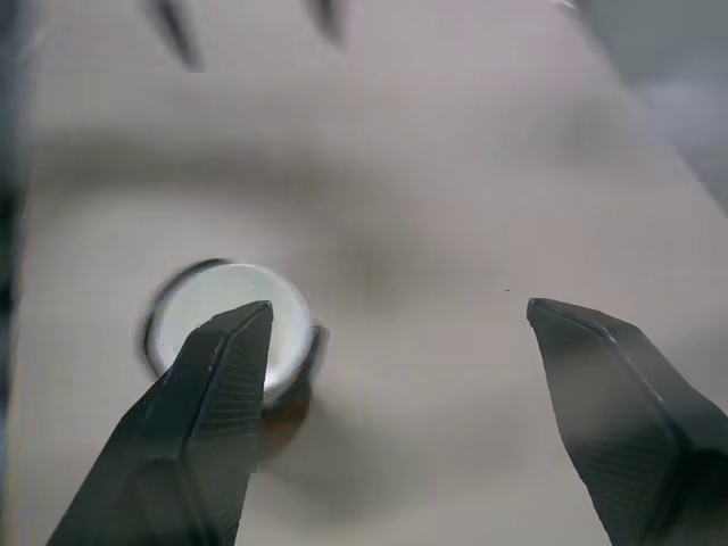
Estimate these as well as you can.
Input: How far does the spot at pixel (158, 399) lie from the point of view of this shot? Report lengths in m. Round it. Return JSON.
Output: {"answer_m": 0.06}
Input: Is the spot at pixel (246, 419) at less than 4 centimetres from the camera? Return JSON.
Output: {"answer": false}
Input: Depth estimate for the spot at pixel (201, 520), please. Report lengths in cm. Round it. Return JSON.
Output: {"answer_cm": 6}
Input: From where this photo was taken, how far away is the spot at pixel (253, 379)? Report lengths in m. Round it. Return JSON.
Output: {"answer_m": 0.09}
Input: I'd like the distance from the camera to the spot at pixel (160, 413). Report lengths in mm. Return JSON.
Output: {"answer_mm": 61}
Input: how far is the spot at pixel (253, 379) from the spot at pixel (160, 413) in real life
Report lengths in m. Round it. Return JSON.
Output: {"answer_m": 0.03}
